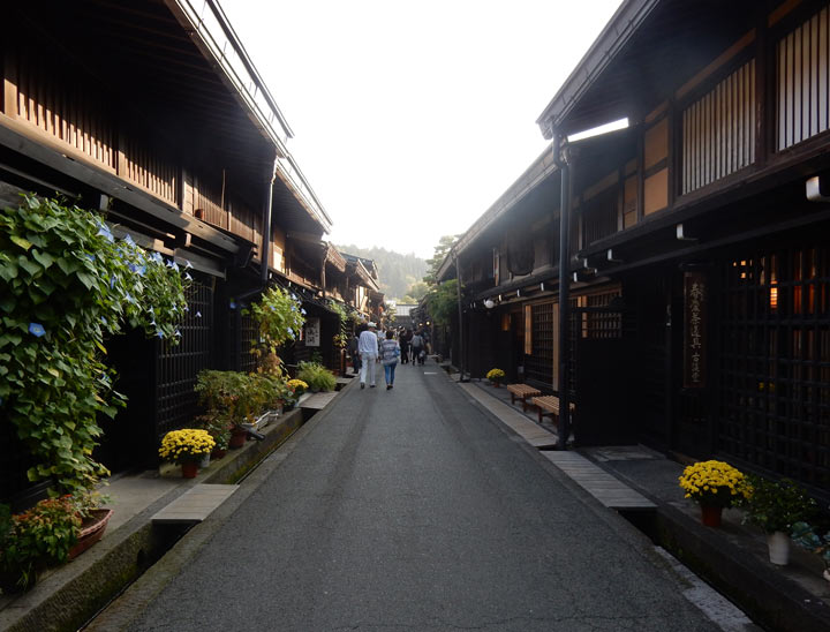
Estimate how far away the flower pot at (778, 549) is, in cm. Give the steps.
Opposite edges: (778, 531), (778, 566)
Real span ≈ 27.5 cm
Span in pixels = 566 - 531 = 35 px
Focal length ≈ 510 px
Distance = focal length · real span / span in pixels = 510 · 27.5 / 35 = 400.7 cm
